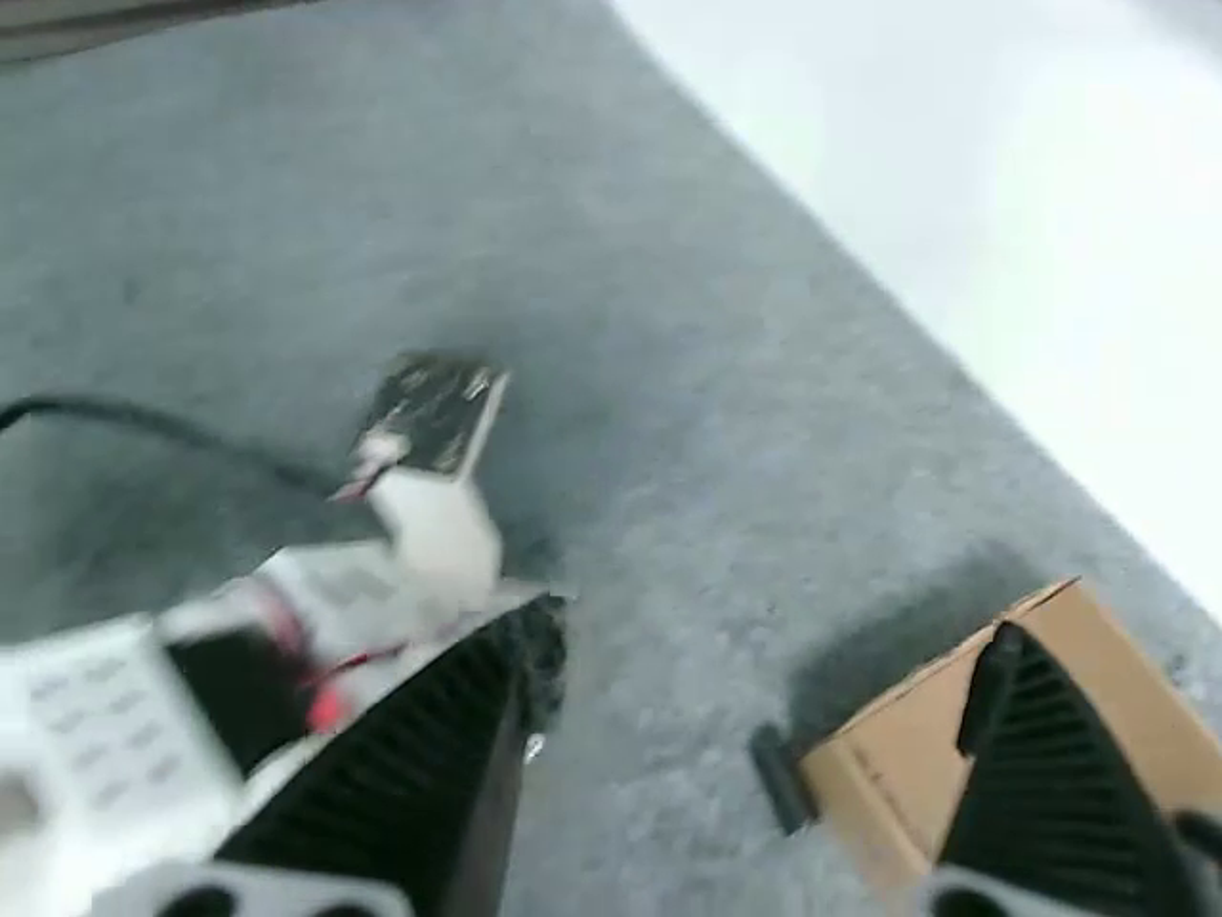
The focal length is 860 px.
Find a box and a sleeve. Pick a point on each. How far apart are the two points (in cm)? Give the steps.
Box: at (919, 751), depth ≈ 38.8 cm
Sleeve: at (781, 772), depth ≈ 36.1 cm
Difference in the image plane ≈ 6.6 cm
Depth difference = 38.8 - 36.1 = 2.7 cm
Straight-line distance = √(difference in the image plane² + depth difference²) = √(6.6² + 2.7²) = 7.1 cm
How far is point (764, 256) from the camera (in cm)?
54.0
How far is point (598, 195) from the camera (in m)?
0.54
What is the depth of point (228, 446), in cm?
40.9
